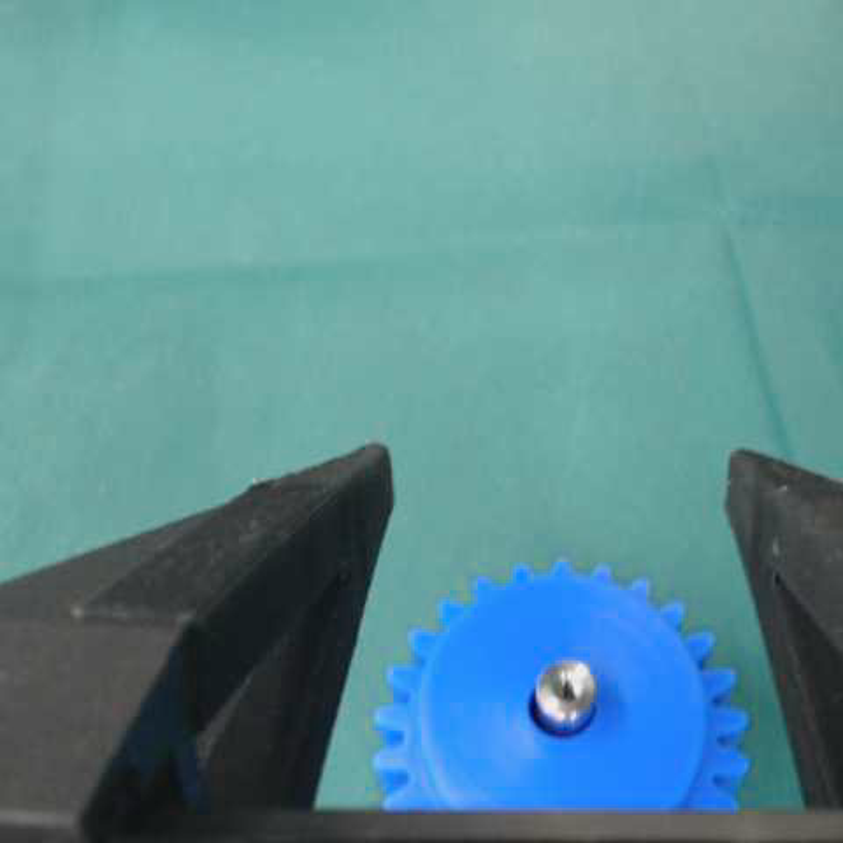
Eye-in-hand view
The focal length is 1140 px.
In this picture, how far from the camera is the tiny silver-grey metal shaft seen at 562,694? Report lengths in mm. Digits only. 224
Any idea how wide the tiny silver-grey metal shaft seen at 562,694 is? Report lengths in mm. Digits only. 12
